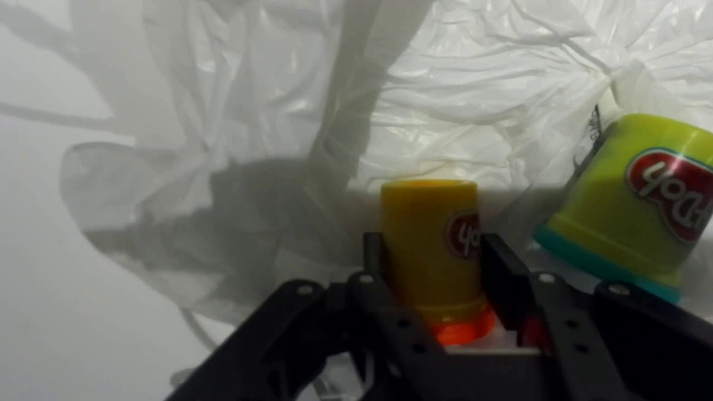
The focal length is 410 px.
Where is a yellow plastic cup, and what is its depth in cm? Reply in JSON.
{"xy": [431, 251], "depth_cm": 14.6}
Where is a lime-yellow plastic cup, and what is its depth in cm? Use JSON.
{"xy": [640, 195], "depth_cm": 13.7}
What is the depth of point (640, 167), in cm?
13.7
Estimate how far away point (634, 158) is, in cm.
13.9
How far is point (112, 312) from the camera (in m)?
0.244
